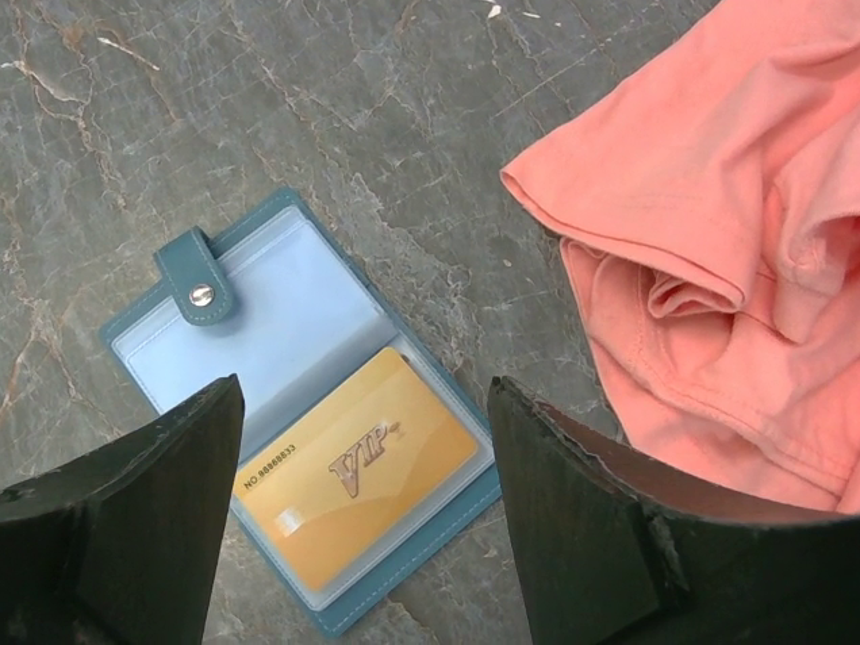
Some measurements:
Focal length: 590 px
How far should the end effector advance along its axis to be level with the teal card holder seen at (264,310)?
a: 1.6 inches b: 2.9 inches
b
Would the gold card seen at (379,442) remain out ahead of the end effector after it moves 0.5 inches forward?
a: Yes b: No
a
Should the end effector go left or right so it's aligned with the salmon-pink cloth seen at (737,191)?
a: right b: left
a
How much further along its pointing direction must the tool tip go to reach the level of the salmon-pink cloth seen at (737,191)?
a: 3.7 inches b: 2.4 inches
a
